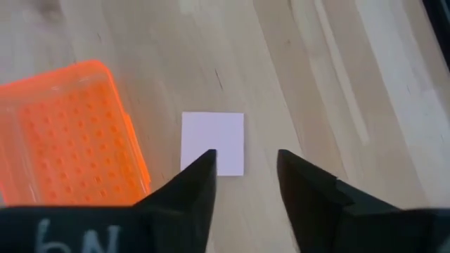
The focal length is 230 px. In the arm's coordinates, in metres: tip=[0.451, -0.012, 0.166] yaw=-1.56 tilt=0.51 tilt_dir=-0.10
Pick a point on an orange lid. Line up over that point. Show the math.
Orange lid: at (67, 133)
Going straight down, the gripper lands at: (224, 163)
Gap right in the picture: about -0.184 m
Gap up in the picture: about 0.033 m
Picture right, in the arm's axes = (cos(yaw), sin(yaw)) = (cos(-1.56), sin(-1.56)) = (0.011, -1.000)
Picture up, in the arm's axes = (-sin(yaw), cos(yaw)) = (1.000, 0.011)
Move = gap right * picture right + gap up * picture up = -0.184 * (0.011, -1.000) + 0.033 * (1.000, 0.011) = (0.031, 0.184) m
Goal = tip + move = (0.451, -0.012) + (0.031, 0.184) = (0.482, 0.172) m
Length of the move = sqrt(0.031^2 + 0.184^2) = 0.187 m
Lined up to begin with (within 0.02 m)? 0.187 >= 0.02, so no
